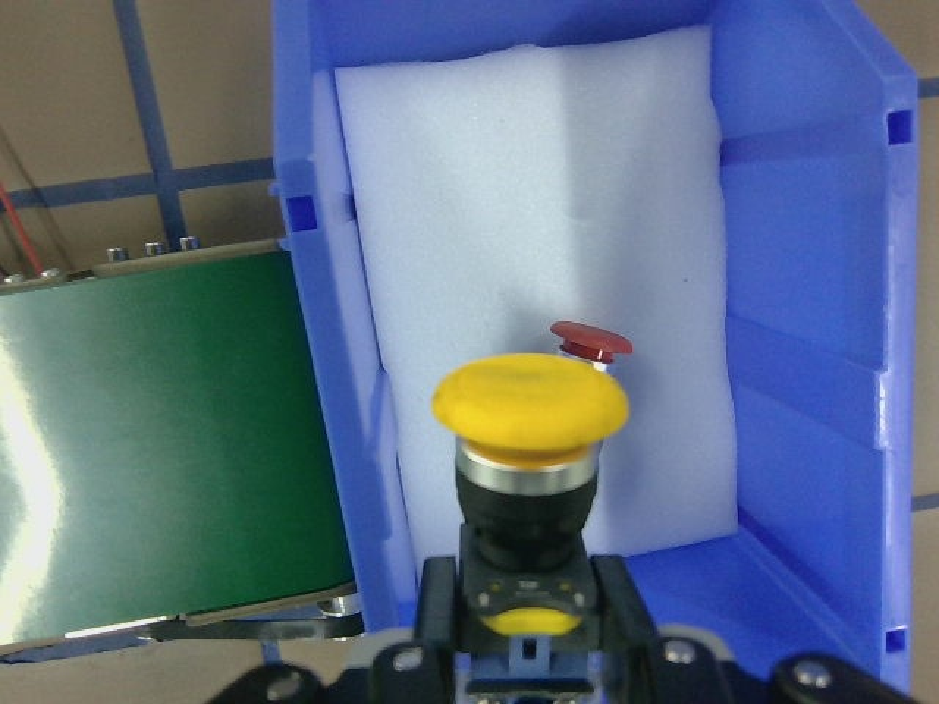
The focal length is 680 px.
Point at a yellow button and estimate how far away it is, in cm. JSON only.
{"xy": [539, 404], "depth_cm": 14.0}
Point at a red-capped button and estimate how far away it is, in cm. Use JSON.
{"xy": [592, 343], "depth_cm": 30.4}
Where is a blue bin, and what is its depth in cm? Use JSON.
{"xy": [813, 91], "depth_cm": 25.4}
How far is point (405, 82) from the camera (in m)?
0.30
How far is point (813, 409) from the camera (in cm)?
28.3
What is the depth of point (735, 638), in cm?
30.1
